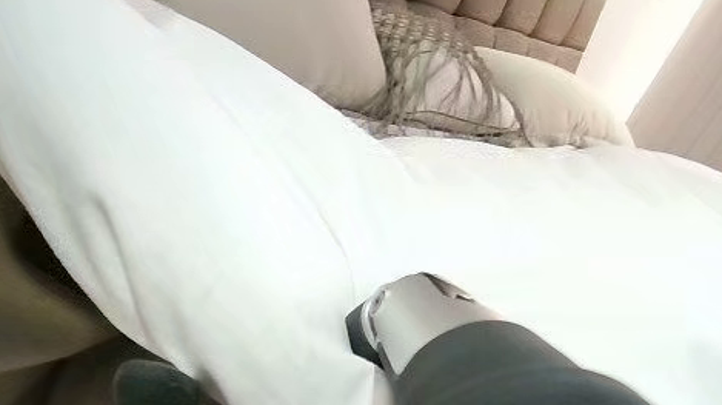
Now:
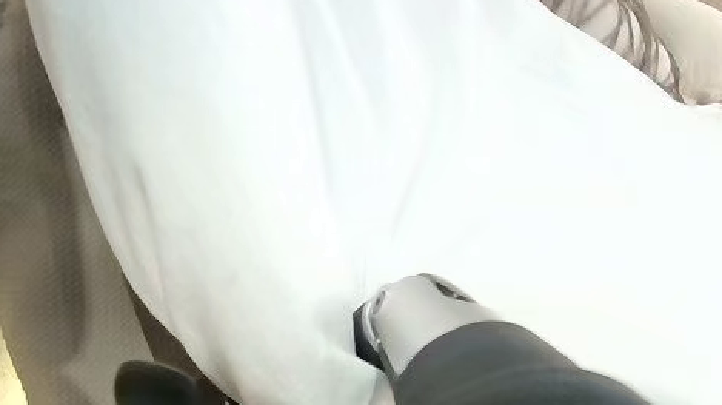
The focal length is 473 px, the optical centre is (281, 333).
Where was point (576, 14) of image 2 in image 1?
[421, 73]
